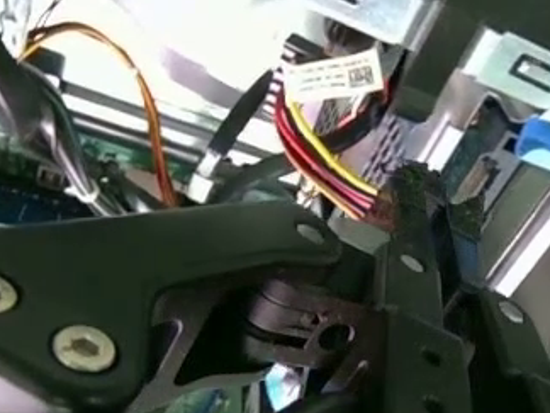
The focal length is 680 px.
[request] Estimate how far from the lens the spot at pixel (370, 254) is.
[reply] 12 centimeters
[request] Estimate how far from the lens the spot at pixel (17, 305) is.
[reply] 7 centimeters
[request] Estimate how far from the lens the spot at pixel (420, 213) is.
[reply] 14 centimeters
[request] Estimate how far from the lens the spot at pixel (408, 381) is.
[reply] 8 centimeters
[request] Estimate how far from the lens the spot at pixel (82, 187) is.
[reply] 26 centimeters
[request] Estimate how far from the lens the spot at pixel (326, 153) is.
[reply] 17 centimeters
